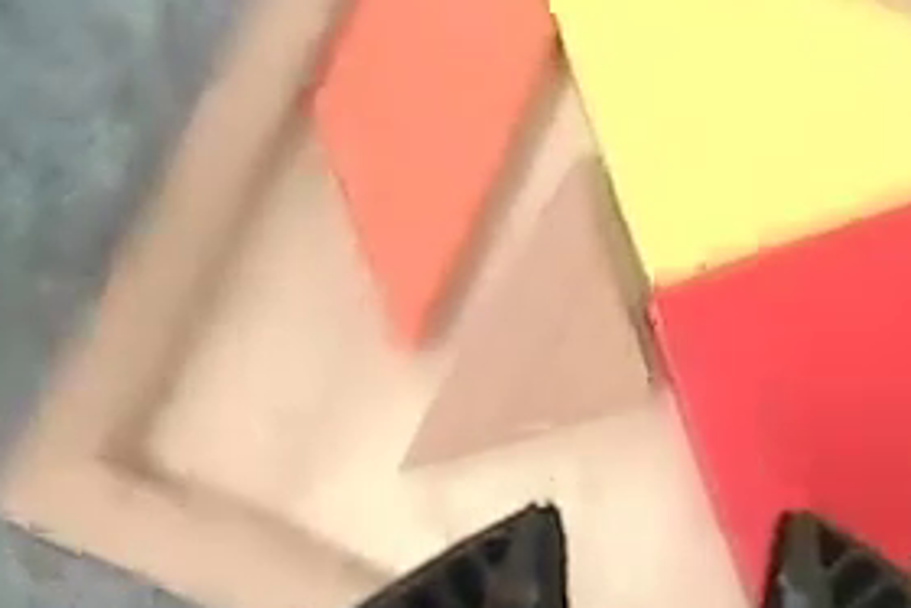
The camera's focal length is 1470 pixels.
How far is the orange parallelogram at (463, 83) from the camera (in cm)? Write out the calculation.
Real span ≈ 2.7 cm
Endpoints: (341, 28), (533, 116)
Apparent span = √((533 − 341)² + (116 − 28)²) = 211 px
Distance = focal length × real span / apparent span = 1470 × 2.7 / 211 = 18.8 cm
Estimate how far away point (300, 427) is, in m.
0.198
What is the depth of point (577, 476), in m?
0.202
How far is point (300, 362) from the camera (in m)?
0.198
